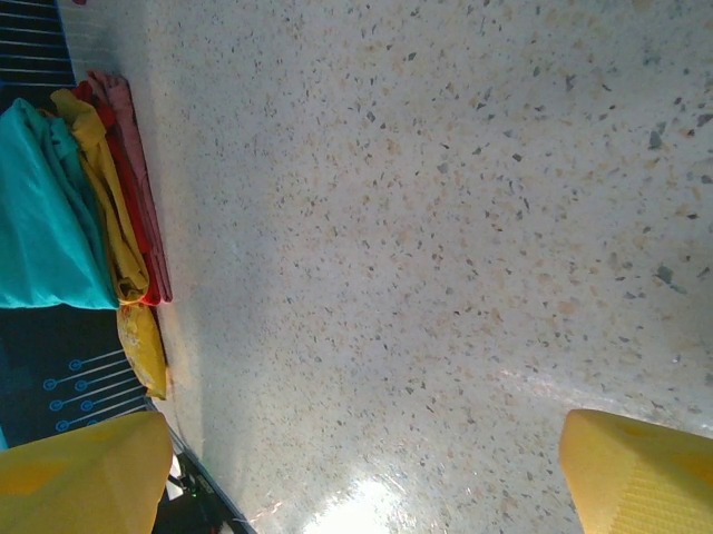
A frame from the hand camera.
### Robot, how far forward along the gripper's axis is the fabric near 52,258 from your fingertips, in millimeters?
304 millimeters

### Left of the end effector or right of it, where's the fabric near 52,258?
left

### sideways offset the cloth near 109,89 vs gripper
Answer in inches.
left: 9.3 inches

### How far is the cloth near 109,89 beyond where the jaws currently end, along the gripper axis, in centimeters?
36.7 centimeters

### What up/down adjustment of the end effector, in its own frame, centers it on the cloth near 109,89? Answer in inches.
up: 1.8 inches

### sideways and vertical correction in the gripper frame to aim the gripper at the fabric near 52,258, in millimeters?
left: 293 millimeters, then down: 98 millimeters

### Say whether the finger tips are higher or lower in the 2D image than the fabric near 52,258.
lower

